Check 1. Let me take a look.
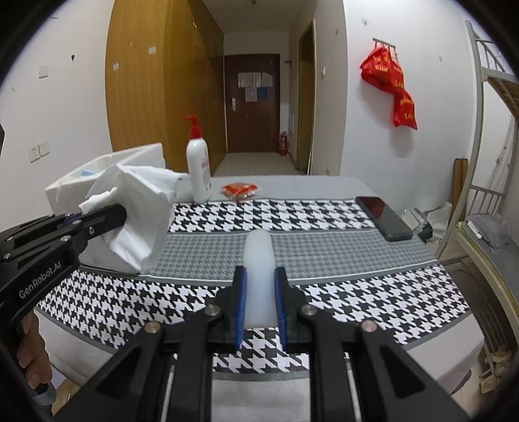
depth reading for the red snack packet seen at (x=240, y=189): 448 mm
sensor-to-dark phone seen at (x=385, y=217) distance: 361 mm
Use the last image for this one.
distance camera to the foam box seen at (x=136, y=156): 239 mm
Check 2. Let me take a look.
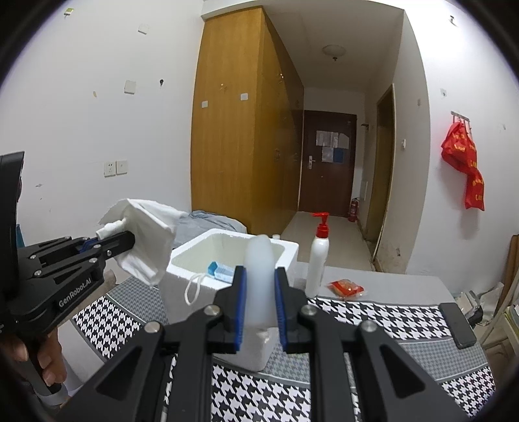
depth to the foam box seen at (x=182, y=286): 232 mm
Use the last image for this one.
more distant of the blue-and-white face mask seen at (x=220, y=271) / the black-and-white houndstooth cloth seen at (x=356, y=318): the black-and-white houndstooth cloth
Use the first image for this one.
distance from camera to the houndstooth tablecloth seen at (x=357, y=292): 230 mm
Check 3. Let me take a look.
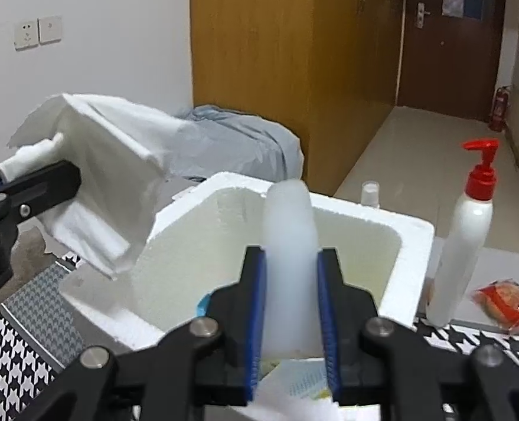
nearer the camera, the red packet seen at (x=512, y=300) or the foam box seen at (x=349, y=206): the foam box
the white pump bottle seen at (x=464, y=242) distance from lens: 284 mm
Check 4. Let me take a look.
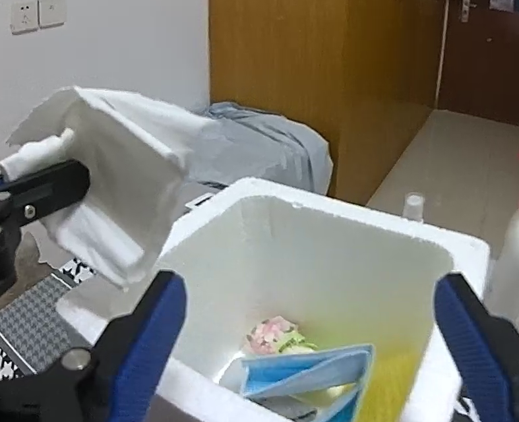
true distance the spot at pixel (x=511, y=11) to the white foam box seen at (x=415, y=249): 3607 mm
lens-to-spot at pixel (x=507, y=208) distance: 1906 mm
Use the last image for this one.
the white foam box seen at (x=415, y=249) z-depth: 230 mm
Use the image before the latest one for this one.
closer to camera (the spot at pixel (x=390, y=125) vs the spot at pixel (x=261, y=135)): the spot at pixel (x=261, y=135)
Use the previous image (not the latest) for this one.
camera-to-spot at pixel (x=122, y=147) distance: 134 mm
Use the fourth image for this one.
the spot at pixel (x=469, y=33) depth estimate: 2964 mm
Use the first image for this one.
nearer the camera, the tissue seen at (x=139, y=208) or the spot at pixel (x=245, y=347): the tissue seen at (x=139, y=208)
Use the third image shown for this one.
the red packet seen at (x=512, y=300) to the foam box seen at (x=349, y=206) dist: 246 mm
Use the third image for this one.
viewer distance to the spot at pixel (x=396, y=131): 2852 mm
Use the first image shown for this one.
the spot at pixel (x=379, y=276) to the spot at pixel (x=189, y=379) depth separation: 209 mm
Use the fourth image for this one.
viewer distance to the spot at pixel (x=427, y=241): 224 mm
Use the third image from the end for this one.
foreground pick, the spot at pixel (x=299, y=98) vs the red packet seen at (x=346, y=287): the red packet seen at (x=346, y=287)
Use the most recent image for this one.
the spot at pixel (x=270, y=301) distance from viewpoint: 317 mm
